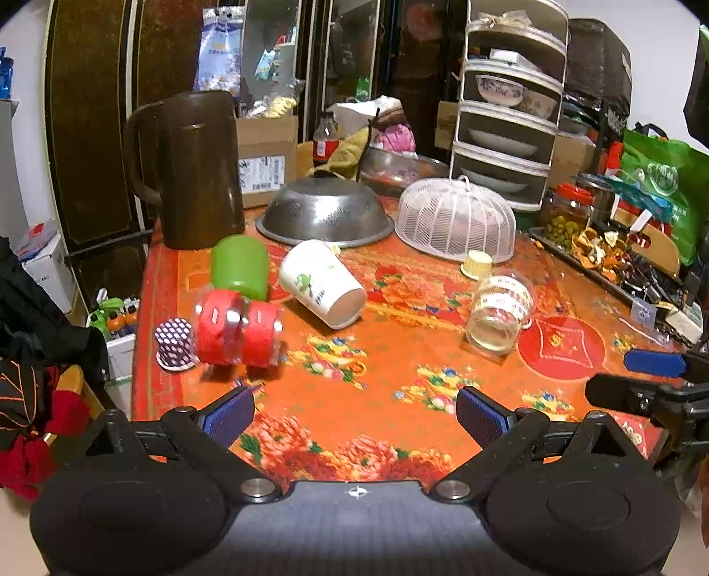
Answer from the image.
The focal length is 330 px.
**Question:** When you look at this photo, can you tell me which of the two, the surface at <370, 332> or the surface at <227, 197>, is positioned farther away from the camera that took it?
**Answer:** The surface at <227, 197>.

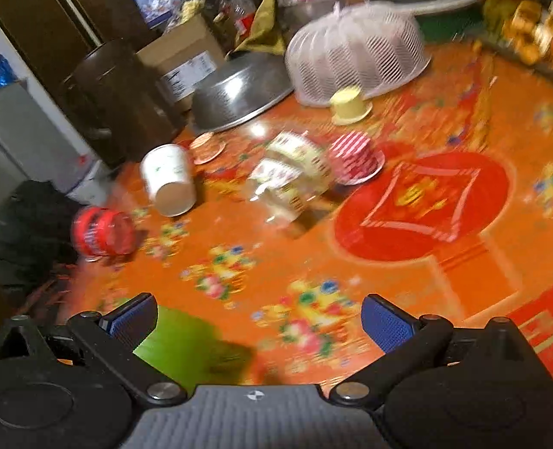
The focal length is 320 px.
**Question:** When you look at this photo, can you tell me which of the two, the surface at <120, 44> or the surface at <429, 151>, is positioned farther away from the camera that took it?
**Answer:** The surface at <120, 44>.

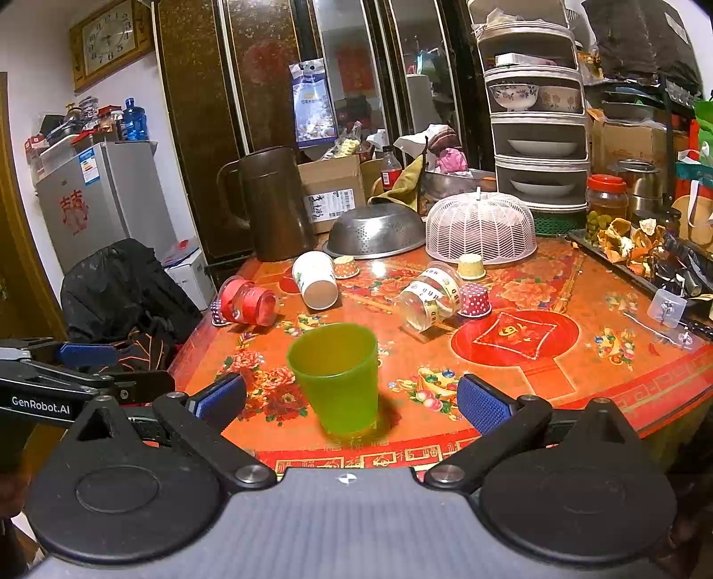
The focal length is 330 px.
**Question:** When you look at this photo, can you tell me which of the two, the surface at <399, 417> or the surface at <81, 338>, is positioned farther away from the camera that took it?
**Answer:** The surface at <81, 338>.

